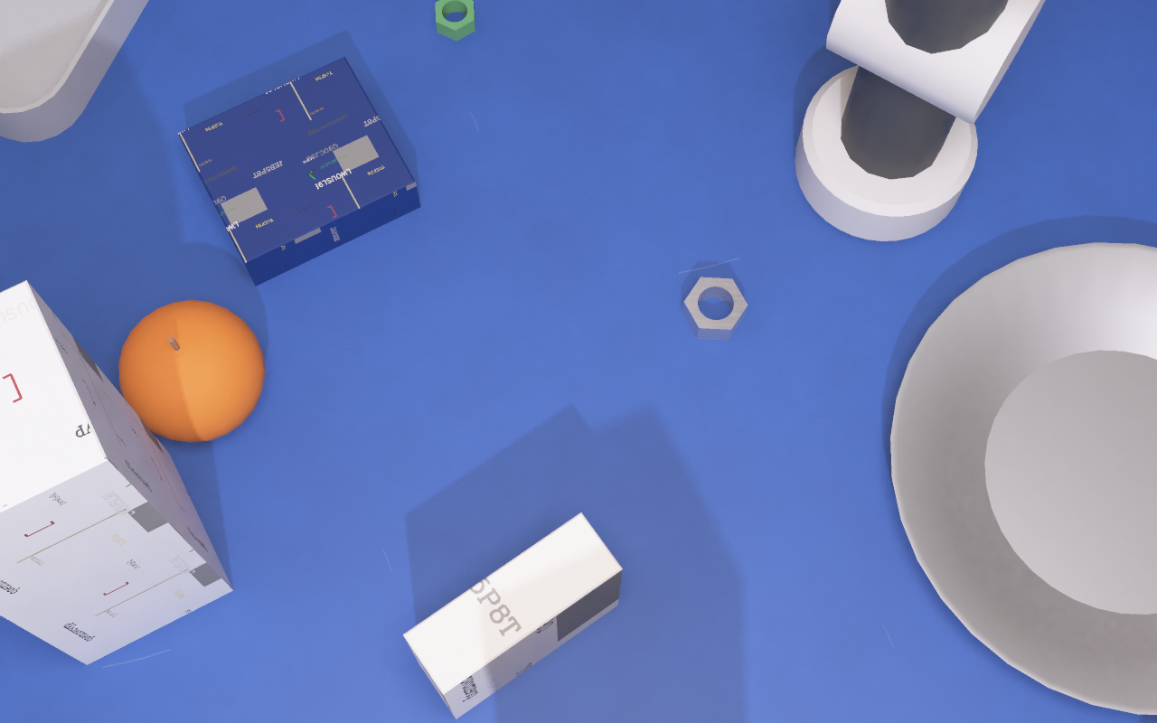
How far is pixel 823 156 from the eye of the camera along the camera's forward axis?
2.389 feet

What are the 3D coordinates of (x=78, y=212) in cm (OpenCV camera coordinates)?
(-24.1, -7.2, 75.6)

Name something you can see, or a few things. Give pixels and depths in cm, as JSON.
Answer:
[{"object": "box", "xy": [301, 170], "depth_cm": 73.2}]

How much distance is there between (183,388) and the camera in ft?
2.19

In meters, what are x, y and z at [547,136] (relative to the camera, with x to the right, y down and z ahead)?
(-0.015, -0.111, 0.771)

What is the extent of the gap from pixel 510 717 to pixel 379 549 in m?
0.09

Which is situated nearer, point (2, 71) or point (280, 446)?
point (280, 446)

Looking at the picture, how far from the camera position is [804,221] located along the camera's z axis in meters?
0.76

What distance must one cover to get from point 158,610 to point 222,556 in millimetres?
43

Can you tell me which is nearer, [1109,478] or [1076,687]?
[1076,687]

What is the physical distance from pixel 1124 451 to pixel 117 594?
0.44m

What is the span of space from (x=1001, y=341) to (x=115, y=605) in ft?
1.33

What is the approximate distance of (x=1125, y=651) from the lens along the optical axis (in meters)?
0.67

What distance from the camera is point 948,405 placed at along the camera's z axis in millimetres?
709

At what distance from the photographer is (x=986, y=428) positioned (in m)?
0.71

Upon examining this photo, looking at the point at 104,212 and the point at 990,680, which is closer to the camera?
the point at 990,680

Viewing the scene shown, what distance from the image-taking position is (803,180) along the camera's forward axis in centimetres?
74.9

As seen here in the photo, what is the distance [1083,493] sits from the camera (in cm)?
70.4
